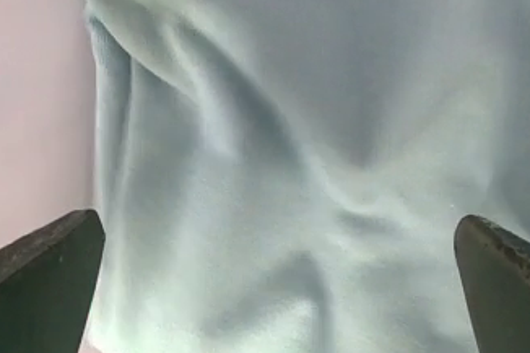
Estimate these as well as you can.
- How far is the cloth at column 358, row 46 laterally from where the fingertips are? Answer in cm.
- 1.9 cm to the right
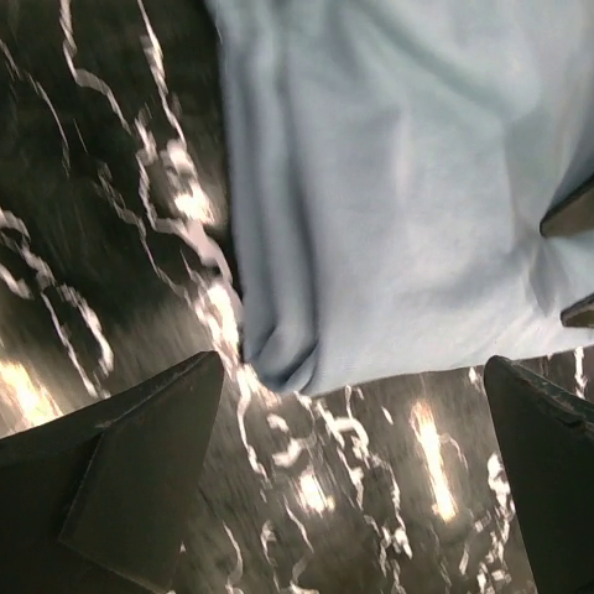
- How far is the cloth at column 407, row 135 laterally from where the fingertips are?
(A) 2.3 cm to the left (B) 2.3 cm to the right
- B
